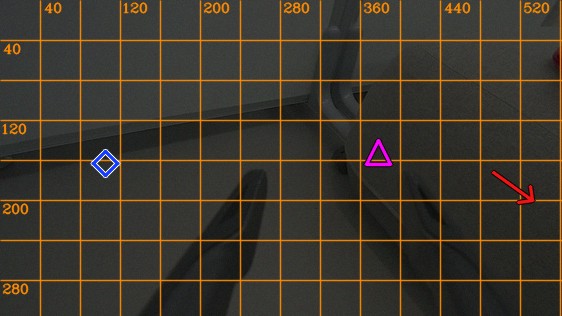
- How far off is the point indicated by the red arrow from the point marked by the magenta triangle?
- around 20.9 cm
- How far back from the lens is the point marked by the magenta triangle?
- around 47.5 cm
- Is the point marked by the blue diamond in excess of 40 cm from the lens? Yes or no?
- yes
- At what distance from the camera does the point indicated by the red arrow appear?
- around 30.8 cm
